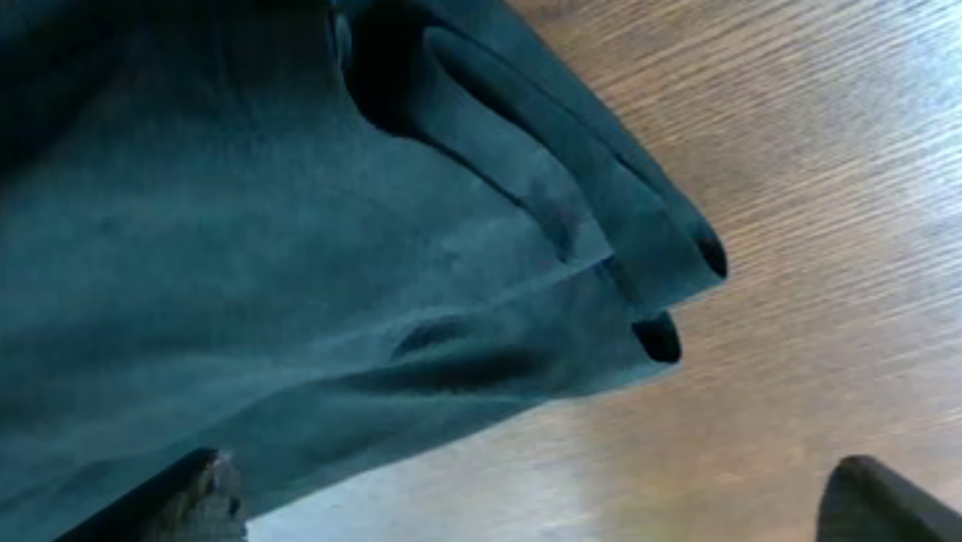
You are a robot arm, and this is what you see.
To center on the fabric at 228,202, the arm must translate left.
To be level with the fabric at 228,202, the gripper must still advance 9.4 centimeters.
